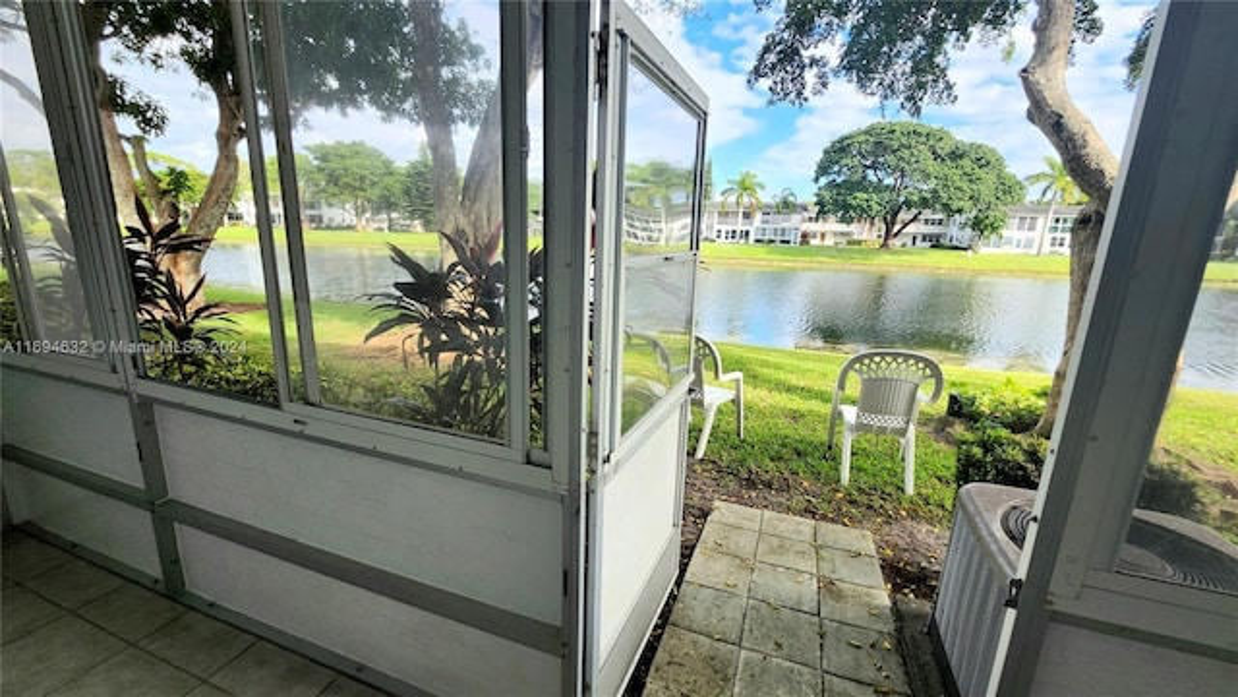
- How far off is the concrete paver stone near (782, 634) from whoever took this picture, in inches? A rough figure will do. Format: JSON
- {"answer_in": 85}
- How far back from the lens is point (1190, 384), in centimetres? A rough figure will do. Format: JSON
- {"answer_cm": 120}
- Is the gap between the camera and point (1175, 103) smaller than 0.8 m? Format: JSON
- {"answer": false}
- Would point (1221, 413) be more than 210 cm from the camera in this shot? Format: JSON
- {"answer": false}
